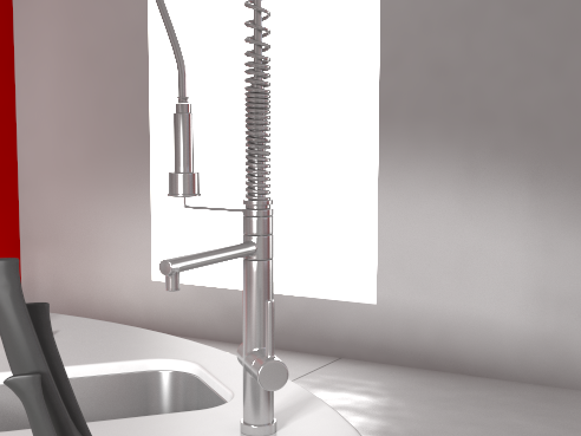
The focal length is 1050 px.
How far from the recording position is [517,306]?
489cm

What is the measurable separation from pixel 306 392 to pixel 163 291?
14.4ft

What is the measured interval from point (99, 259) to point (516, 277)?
250 centimetres

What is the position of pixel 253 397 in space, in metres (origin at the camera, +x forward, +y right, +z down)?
(1.38, -0.05, 0.24)

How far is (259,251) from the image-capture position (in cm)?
135

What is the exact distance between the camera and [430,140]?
5.02m

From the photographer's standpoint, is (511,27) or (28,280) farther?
(28,280)

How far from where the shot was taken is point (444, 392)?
187 inches

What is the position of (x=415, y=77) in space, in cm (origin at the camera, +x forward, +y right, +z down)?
(503, 60, -67)

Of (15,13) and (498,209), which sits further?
(15,13)

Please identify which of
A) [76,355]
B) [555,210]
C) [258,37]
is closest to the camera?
[258,37]

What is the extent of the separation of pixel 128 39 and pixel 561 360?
2.91 metres

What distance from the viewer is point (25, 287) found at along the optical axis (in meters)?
6.43

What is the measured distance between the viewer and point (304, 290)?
18.5ft

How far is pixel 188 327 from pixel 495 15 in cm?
239

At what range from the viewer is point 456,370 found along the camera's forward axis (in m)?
5.07

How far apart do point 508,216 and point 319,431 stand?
3.62 m

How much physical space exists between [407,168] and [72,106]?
214 centimetres

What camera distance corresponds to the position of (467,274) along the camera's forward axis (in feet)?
16.4

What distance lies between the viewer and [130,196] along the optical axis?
5.96 m

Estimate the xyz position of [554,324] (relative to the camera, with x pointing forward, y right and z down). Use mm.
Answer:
(4808, 1216, 490)

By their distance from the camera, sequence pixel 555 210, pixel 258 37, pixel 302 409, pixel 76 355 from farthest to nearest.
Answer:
pixel 555 210
pixel 76 355
pixel 302 409
pixel 258 37

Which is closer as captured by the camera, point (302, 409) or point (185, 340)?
point (302, 409)
